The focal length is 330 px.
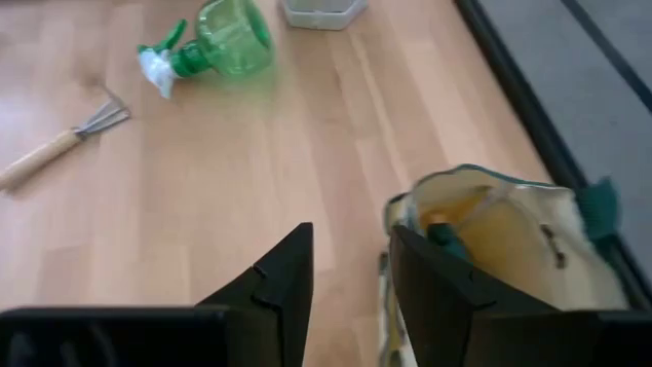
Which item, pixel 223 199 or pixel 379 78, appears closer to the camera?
pixel 223 199

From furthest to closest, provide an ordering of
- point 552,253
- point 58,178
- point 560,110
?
1. point 560,110
2. point 58,178
3. point 552,253

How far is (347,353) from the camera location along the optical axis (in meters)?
0.285

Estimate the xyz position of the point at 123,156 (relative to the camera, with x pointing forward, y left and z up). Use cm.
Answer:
(36.6, 22.4, 3.0)

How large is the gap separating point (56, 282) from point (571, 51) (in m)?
1.902

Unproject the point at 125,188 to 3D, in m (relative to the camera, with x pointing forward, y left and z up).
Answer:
(0.350, 0.212, -0.005)

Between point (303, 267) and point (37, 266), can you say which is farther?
point (37, 266)

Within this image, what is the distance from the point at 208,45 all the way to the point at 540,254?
1.187 feet

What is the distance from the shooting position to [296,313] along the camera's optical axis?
2.96 inches

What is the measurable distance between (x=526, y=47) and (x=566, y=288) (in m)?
1.658

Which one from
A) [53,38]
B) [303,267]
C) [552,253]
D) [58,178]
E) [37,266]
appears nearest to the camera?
[303,267]

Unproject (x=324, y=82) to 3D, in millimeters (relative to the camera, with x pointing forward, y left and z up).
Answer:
(407, 1, 123)

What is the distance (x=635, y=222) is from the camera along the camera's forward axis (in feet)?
3.741

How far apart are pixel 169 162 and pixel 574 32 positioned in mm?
1895

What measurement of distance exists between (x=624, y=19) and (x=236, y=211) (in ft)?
7.027

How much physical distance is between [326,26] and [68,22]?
358 mm

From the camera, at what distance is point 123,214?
338 mm

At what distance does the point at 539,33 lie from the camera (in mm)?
1545

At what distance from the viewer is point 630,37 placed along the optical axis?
5.091ft

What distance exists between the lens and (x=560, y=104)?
135.3 cm

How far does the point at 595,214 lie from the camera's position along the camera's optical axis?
0.175 meters

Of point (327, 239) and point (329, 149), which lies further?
point (329, 149)

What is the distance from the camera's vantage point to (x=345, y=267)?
1.033ft
